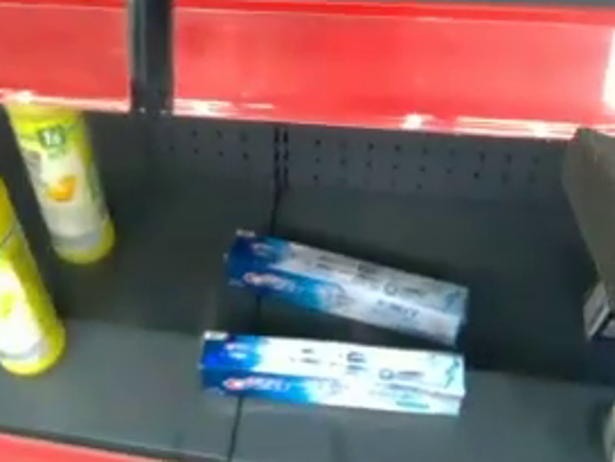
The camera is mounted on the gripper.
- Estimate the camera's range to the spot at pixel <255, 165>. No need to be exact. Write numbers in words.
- Seven hundred thirty-five millimetres
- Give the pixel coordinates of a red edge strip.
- <402, 61>
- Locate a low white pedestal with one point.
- Not in frame
